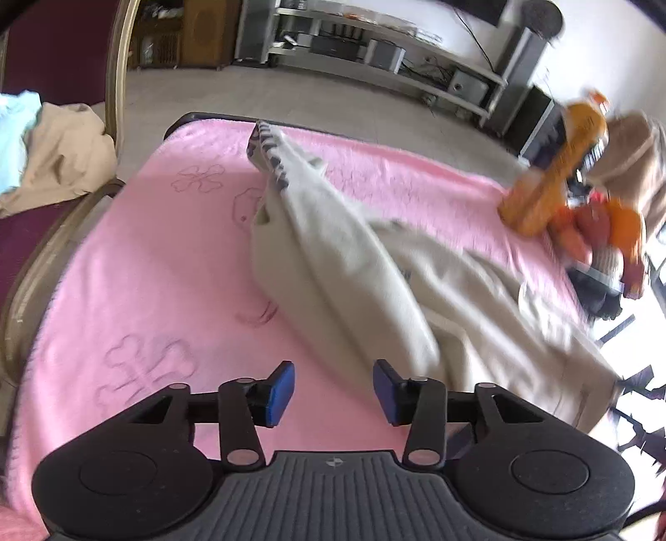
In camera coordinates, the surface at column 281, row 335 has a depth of 26.3 centimetres.
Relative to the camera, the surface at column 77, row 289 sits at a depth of 22.8 centimetres.
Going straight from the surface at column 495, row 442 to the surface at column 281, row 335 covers 21.9 centimetres.
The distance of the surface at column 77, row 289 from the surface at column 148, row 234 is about 10.2 centimetres.
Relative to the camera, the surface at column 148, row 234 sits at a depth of 29.2 centimetres.
